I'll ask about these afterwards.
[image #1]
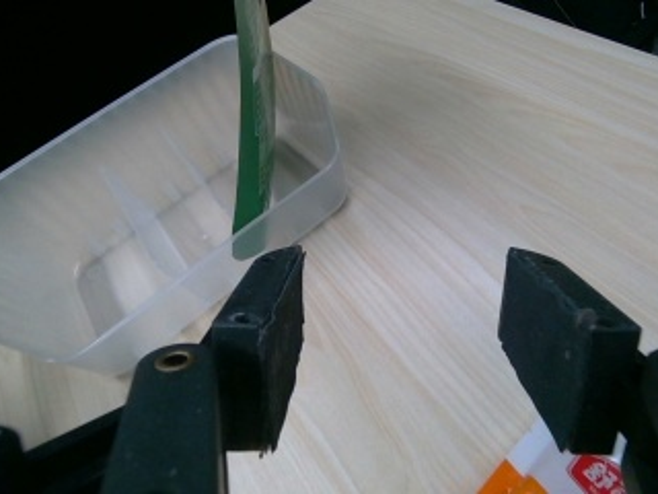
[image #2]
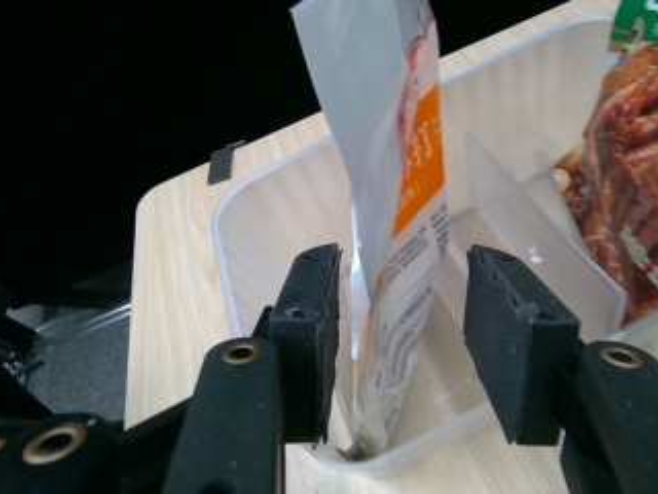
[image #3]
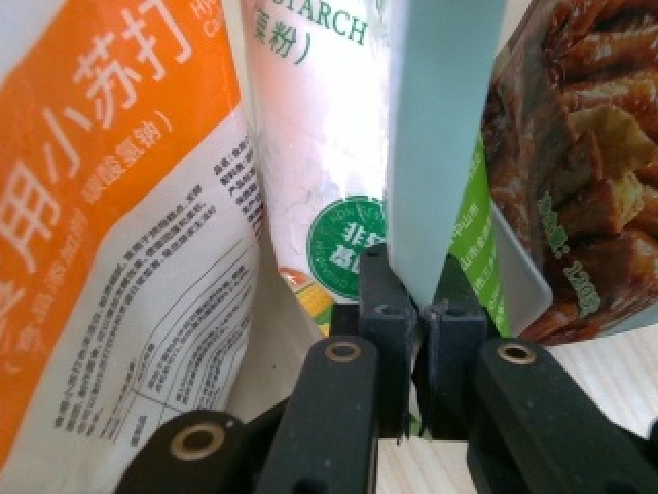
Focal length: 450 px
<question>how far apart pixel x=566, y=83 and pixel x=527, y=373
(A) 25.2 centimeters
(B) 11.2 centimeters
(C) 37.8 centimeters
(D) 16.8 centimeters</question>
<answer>B</answer>
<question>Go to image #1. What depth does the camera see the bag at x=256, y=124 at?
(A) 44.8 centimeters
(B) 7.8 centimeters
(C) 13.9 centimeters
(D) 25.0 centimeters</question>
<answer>D</answer>
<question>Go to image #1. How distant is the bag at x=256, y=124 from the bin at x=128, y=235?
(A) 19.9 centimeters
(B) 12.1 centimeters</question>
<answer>A</answer>
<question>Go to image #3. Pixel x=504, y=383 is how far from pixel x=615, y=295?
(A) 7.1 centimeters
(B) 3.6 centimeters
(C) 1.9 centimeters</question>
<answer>A</answer>
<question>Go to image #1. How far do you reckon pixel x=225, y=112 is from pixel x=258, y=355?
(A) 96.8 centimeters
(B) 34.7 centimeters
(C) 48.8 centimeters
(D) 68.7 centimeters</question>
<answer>B</answer>
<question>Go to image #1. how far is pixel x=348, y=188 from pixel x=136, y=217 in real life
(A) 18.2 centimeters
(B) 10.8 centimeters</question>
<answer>A</answer>
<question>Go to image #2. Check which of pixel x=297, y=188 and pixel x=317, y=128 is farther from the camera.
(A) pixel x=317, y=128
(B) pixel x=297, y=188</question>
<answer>A</answer>
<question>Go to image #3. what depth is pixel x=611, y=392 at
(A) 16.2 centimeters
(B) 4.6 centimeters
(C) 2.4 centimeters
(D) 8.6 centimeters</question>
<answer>A</answer>
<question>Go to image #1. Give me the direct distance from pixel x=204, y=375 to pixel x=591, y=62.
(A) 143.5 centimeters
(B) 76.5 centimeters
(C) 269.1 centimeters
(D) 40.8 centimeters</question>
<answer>D</answer>
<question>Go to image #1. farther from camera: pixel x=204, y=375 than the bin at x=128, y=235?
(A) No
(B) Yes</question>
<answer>A</answer>
